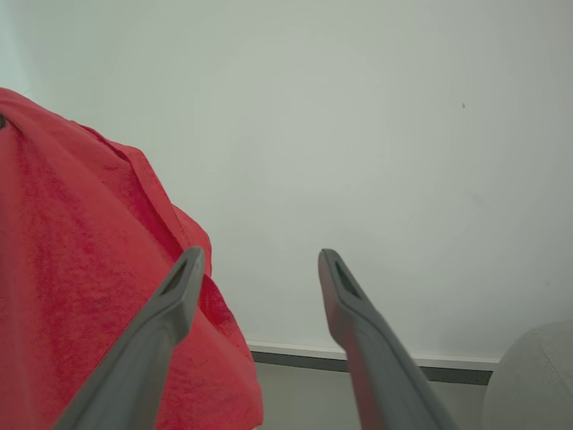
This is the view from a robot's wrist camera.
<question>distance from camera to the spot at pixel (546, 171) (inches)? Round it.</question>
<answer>19</answer>
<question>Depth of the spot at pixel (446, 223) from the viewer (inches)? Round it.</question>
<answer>22</answer>
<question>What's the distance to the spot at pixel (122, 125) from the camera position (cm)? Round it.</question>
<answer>63</answer>
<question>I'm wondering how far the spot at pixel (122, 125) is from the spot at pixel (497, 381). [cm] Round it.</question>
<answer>81</answer>
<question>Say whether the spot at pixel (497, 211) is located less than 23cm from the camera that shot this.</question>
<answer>No</answer>
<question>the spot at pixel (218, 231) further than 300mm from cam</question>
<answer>Yes</answer>
